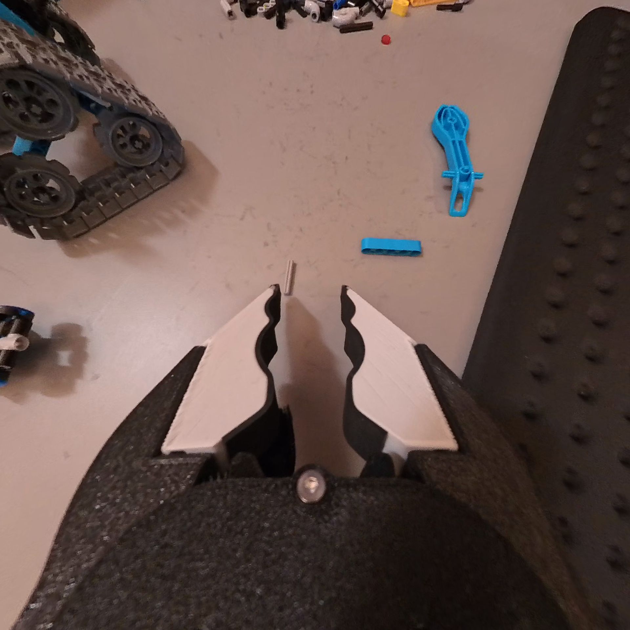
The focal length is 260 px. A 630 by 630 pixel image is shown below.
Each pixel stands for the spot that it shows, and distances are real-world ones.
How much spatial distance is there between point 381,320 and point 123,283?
0.532ft

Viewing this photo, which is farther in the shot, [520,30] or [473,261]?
[520,30]

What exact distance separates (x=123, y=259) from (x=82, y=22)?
25.2 centimetres

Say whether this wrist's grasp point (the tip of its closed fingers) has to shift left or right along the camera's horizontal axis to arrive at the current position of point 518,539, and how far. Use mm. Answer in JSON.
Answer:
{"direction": "right", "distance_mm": 37}

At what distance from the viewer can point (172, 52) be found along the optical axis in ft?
0.753

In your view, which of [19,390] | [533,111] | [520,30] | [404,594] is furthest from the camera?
[520,30]

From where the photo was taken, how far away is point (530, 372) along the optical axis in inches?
5.39

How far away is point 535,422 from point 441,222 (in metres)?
0.132

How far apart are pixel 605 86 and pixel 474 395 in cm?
26.3

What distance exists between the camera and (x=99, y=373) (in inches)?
5.96

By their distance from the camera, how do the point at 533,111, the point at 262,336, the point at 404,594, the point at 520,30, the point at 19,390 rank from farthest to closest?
the point at 520,30
the point at 533,111
the point at 19,390
the point at 262,336
the point at 404,594

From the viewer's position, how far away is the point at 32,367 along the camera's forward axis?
0.497 ft

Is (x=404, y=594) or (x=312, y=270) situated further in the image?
(x=312, y=270)

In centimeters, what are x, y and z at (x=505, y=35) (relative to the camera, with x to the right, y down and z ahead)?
(17.7, -26.0, 24.5)

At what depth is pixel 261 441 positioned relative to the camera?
0.235 feet

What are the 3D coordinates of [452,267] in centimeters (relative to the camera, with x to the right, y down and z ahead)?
(9.2, -3.2, 17.6)

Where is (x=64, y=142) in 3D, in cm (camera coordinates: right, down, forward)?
(-18.8, -13.0, 19.9)

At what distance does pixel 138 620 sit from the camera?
0.121 feet

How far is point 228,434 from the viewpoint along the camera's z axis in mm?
64

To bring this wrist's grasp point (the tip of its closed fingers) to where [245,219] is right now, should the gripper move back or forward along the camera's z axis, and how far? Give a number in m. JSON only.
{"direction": "forward", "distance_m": 0.031}

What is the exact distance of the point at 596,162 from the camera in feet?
0.586

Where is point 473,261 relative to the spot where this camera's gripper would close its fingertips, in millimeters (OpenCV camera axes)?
(106, -22, 25)

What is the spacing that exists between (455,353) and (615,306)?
0.089 metres

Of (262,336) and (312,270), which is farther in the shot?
(312,270)

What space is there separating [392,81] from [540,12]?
0.182 meters

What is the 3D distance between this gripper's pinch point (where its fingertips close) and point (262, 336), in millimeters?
63

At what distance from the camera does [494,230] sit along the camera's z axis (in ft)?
0.605
